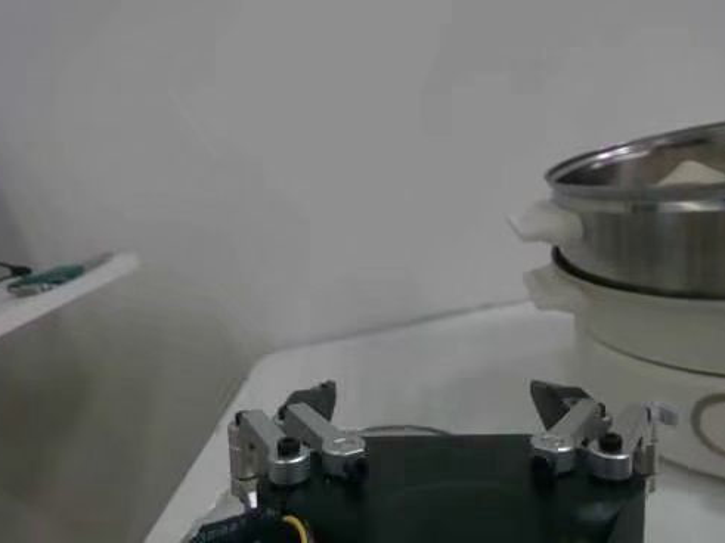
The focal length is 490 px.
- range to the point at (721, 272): 0.263m
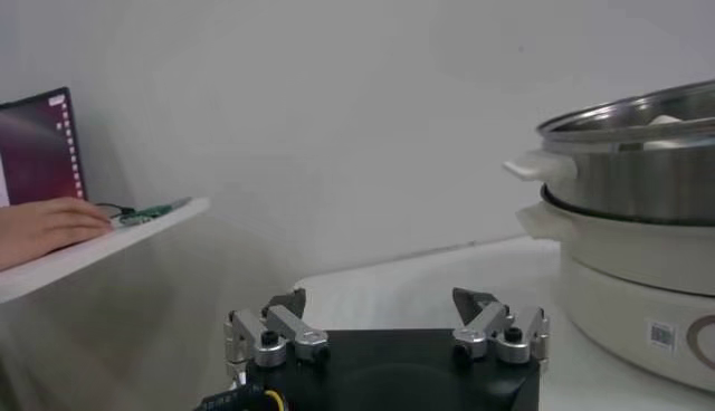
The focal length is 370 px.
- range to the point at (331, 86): 0.658m
